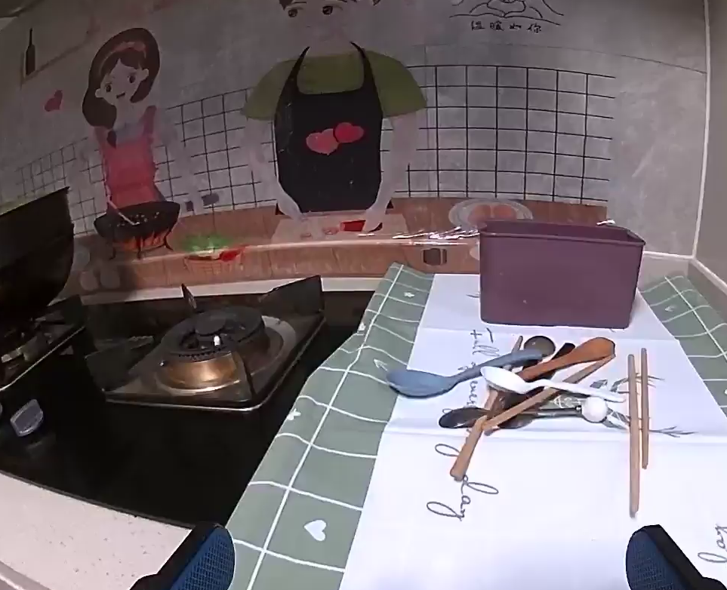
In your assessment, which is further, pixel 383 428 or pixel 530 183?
pixel 530 183

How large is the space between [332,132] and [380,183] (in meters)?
0.104

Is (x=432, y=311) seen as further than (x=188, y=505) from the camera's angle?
Yes

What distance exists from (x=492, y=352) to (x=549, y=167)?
0.998 ft

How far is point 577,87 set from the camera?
539 mm

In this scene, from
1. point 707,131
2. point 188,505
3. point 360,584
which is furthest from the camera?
point 707,131

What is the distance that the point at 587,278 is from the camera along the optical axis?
18.35 inches

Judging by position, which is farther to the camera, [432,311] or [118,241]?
[118,241]

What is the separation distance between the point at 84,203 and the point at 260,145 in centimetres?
41.0

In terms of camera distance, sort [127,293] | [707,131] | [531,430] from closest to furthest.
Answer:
1. [531,430]
2. [707,131]
3. [127,293]

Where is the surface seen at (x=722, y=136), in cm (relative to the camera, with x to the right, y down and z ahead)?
(45.5, -24.1, 45.7)

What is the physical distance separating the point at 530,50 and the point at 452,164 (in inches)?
7.80

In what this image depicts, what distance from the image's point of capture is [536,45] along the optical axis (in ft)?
1.751

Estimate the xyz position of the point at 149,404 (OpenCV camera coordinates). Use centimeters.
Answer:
(-21.1, 9.6, 41.0)

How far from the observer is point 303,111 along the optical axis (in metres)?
0.645

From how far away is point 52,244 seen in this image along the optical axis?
0.599 metres

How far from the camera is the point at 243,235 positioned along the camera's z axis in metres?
0.739

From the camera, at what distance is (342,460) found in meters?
0.307

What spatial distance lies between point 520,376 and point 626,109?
426 millimetres

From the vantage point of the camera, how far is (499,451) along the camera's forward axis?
30.1 cm

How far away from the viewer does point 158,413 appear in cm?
39.7

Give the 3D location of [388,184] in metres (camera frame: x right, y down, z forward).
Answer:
(0.032, -0.160, 0.657)

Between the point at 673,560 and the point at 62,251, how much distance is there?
789 millimetres
